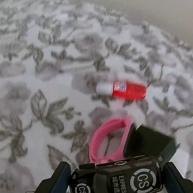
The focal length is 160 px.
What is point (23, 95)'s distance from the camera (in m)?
0.22

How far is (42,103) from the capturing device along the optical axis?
0.22 metres

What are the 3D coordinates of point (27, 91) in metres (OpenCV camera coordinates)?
(-0.107, -0.011, 0.225)

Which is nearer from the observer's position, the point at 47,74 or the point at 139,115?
the point at 139,115

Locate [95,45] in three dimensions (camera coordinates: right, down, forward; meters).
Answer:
(-0.004, -0.105, 0.306)

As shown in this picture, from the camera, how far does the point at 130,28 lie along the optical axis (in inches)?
14.33

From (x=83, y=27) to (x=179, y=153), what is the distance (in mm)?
323

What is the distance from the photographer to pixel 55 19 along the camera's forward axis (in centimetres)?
36.2

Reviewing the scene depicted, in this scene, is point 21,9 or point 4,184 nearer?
point 4,184

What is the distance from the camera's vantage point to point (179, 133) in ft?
0.69

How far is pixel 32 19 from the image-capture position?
0.36m

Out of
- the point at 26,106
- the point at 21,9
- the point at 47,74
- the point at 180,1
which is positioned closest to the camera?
the point at 26,106

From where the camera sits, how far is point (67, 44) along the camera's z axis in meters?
0.30

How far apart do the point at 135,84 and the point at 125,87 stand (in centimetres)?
1.8

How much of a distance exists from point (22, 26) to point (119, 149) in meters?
0.38

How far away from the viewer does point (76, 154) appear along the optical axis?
0.18m

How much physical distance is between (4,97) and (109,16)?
0.33 metres
